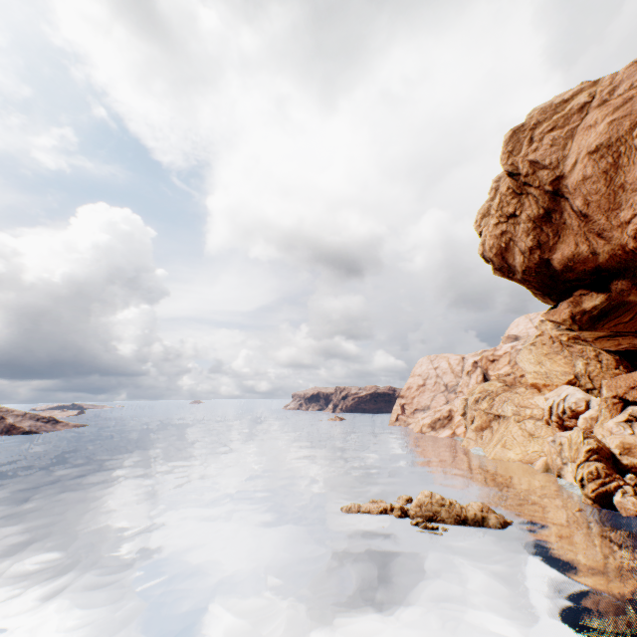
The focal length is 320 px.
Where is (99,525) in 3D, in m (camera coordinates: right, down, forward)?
(-23.21, 21.84, 33.69)

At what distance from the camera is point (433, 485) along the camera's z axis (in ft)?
152

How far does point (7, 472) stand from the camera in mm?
56406

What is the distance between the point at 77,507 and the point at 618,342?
5819cm

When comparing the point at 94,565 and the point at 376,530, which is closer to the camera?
the point at 94,565

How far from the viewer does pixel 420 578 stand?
77.5ft

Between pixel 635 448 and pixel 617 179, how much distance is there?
40.6 m

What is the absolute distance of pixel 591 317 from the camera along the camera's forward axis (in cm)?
2005

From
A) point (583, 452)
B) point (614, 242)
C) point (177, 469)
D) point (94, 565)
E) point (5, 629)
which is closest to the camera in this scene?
point (614, 242)

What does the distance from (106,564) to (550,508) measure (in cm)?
4577

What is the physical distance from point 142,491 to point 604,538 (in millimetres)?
53635

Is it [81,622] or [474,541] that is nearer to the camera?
[81,622]

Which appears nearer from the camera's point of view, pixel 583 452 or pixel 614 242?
pixel 614 242

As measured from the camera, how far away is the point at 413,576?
78.3 ft

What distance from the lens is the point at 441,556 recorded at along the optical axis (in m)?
26.6

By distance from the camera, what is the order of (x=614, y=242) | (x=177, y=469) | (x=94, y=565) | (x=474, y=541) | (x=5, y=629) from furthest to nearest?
(x=177, y=469) > (x=474, y=541) > (x=94, y=565) > (x=5, y=629) > (x=614, y=242)

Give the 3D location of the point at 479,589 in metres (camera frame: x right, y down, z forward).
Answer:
(11.23, 18.95, 22.25)

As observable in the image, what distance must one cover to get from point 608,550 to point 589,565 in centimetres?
422

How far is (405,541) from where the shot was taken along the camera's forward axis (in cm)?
2925

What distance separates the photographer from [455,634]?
18.2 meters

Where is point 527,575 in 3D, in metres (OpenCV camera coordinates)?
(15.61, 19.26, 23.84)

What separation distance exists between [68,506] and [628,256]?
192 feet

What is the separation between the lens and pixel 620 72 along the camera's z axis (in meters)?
18.0
